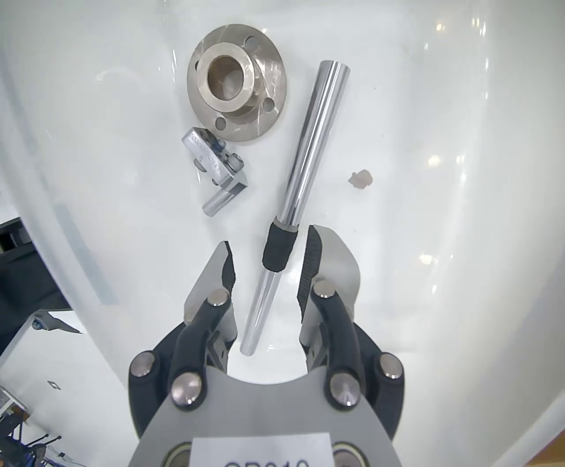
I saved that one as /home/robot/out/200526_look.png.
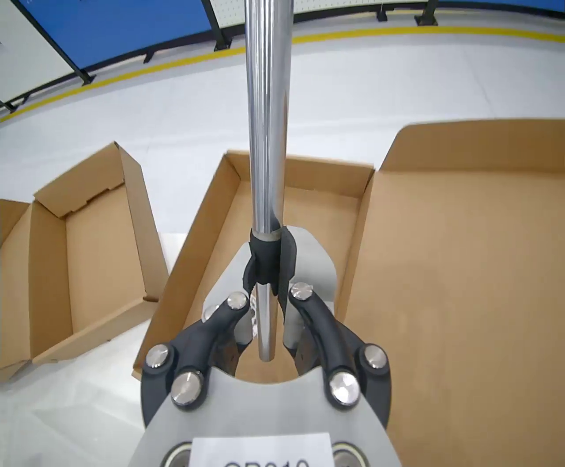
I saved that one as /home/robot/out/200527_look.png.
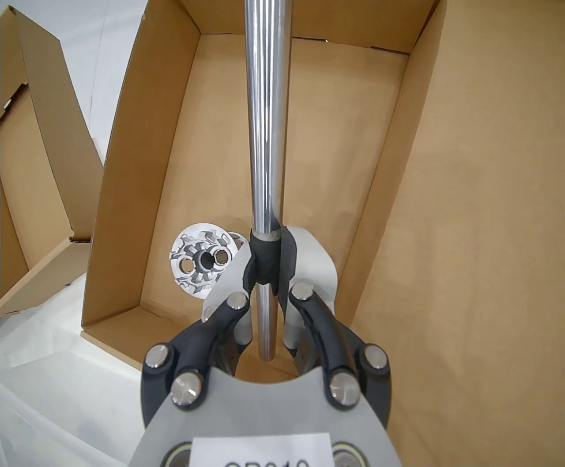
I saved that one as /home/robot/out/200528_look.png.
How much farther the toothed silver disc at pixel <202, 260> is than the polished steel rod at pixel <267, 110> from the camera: 8.0 cm.
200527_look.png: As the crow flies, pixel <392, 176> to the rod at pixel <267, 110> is 22.0 cm.
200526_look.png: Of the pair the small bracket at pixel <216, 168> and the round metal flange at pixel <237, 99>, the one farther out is the small bracket.
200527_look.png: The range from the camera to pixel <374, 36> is 110.9 cm.
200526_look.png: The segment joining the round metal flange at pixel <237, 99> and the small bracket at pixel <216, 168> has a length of 4.2 cm.
